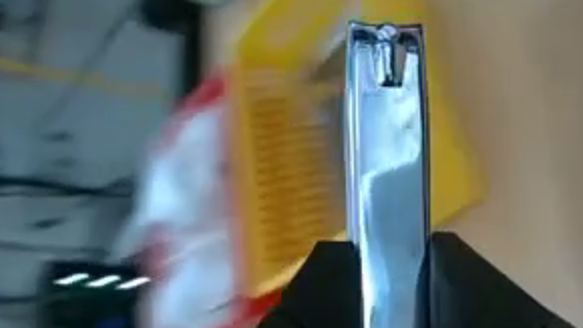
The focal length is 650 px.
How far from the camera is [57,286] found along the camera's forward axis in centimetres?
242.8

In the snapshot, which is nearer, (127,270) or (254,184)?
(254,184)

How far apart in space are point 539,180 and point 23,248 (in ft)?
10.684

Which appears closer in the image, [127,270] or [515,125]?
[515,125]

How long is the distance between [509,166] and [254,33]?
0.163m

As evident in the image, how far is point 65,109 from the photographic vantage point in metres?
4.324

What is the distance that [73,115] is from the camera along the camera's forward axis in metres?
4.336

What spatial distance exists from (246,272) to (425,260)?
22.7 centimetres

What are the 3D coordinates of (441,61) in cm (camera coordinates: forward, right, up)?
(30.8, 7.2, 5.0)

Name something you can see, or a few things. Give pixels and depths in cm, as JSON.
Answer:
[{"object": "yellow basket", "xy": [288, 137], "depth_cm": 36.1}, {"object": "small silver toiletry", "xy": [386, 147], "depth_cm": 9.8}]

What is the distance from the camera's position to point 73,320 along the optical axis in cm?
240.8

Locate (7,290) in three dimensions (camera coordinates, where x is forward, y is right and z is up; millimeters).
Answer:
(3081, -1294, -576)

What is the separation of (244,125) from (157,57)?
9.884ft

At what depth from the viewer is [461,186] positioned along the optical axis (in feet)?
0.875

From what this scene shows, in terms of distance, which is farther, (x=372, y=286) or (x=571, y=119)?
(x=571, y=119)

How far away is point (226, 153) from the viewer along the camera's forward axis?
0.368 meters

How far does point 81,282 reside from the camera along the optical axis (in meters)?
2.474

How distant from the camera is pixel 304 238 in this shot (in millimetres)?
335
